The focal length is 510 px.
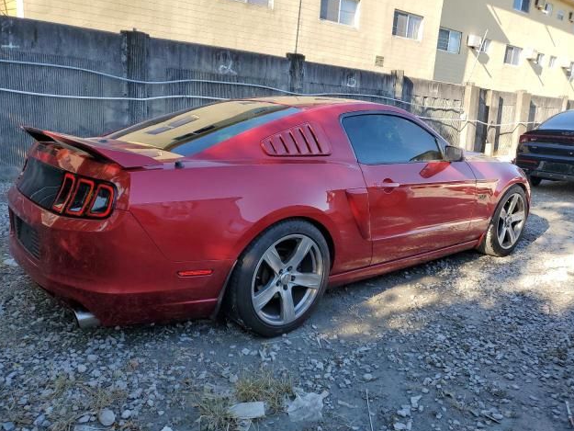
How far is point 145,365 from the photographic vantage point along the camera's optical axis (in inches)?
108

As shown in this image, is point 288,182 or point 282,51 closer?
point 288,182

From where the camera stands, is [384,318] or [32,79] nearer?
[384,318]

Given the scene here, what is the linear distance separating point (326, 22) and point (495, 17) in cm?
1084

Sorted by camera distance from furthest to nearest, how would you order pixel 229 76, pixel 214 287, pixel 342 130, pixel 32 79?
pixel 229 76, pixel 32 79, pixel 342 130, pixel 214 287

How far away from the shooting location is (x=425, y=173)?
3953 mm

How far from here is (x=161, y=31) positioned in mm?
12309

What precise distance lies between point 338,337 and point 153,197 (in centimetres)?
148

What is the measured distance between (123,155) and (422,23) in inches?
720

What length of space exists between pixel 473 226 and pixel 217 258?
2690 mm

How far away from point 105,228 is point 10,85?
17.7 feet

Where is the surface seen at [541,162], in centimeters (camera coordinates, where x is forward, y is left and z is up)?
(859, -428, 90)

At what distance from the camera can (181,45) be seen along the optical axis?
27.0 ft

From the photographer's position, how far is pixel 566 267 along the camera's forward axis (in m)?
4.82

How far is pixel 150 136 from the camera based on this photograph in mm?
3386

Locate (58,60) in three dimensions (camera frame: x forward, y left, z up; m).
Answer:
(7.09, 3.17, 2.15)

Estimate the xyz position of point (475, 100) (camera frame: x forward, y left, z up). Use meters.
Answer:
(13.79, -5.08, 3.10)

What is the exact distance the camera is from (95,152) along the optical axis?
253cm

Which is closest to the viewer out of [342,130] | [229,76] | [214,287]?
[214,287]

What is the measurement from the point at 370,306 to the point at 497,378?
105cm

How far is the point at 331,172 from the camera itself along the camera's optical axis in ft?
10.9

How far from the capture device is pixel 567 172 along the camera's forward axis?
26.9 ft

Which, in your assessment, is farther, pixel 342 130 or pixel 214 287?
pixel 342 130
